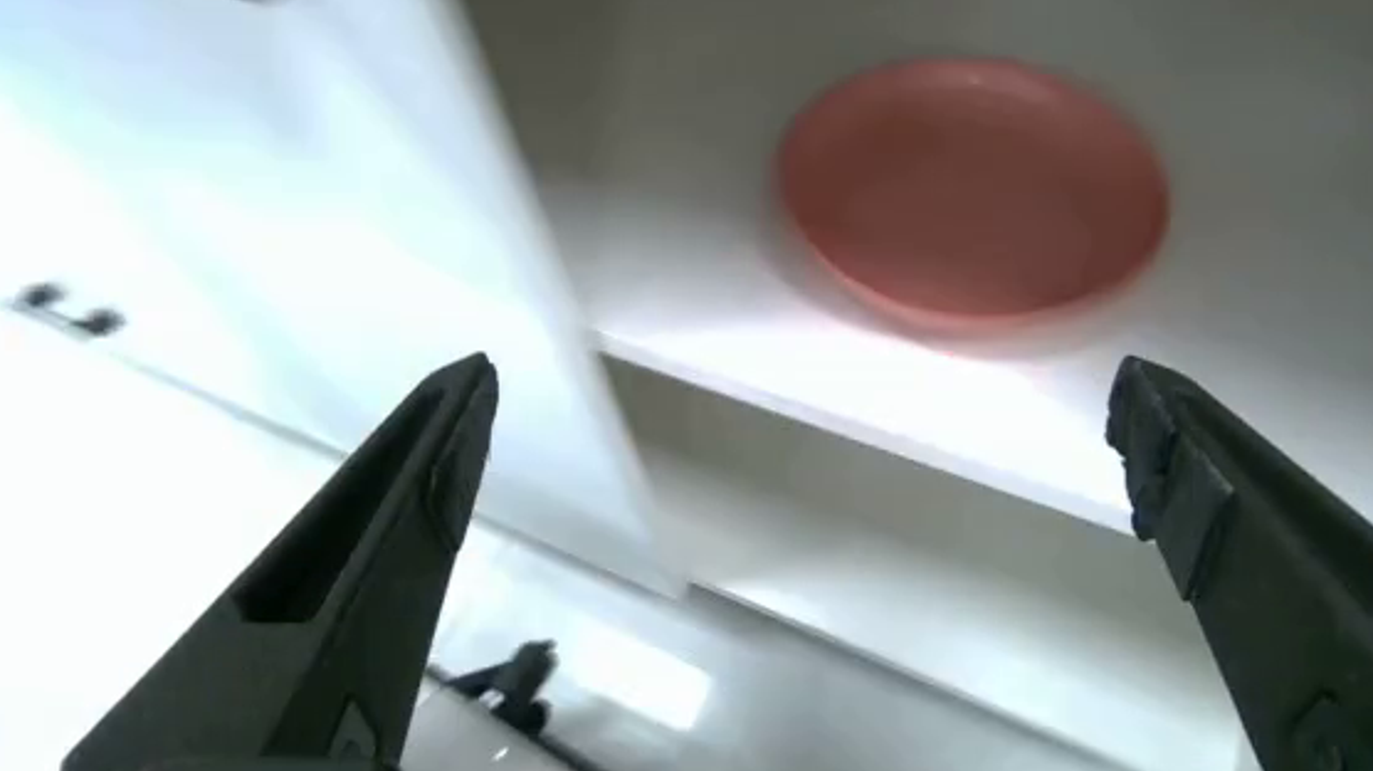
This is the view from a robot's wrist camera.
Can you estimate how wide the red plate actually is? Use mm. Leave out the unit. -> 162
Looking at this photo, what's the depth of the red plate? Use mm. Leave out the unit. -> 348
